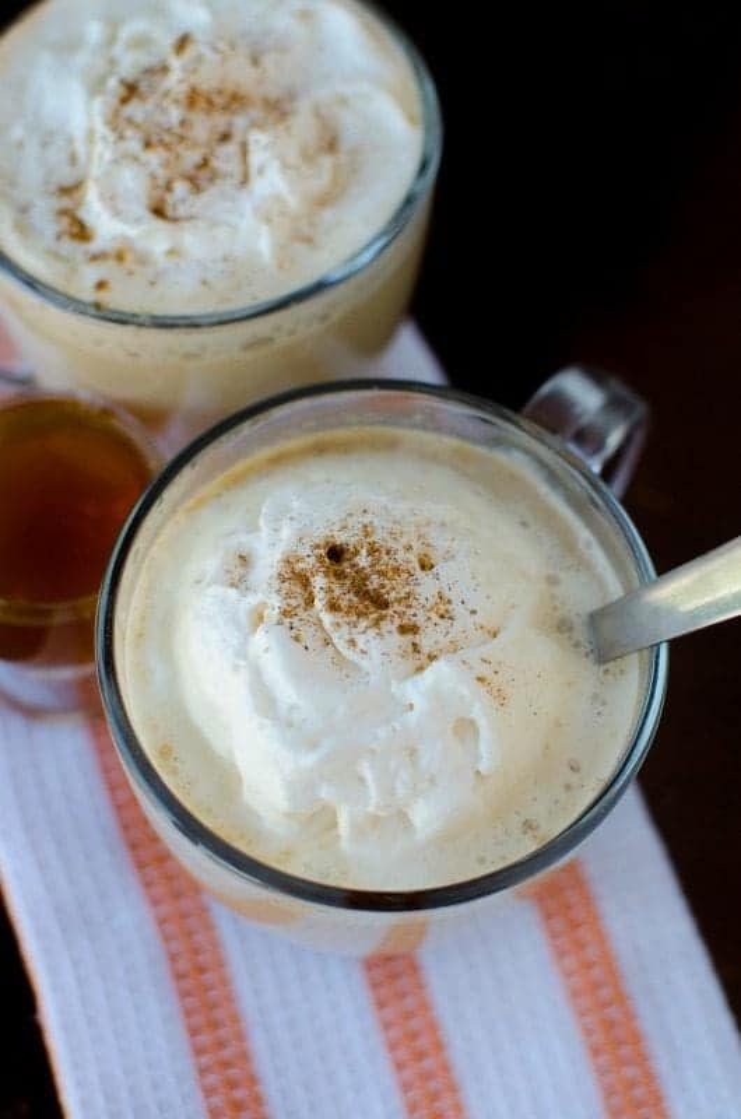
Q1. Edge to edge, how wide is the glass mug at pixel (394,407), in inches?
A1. About 3.7 inches

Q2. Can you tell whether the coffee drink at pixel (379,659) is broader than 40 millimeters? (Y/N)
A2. Y

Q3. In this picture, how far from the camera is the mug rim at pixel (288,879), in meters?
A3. About 0.329 meters

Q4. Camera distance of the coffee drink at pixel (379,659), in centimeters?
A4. About 33.9 centimeters

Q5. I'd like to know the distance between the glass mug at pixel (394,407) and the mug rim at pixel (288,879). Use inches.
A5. About 3.5 inches

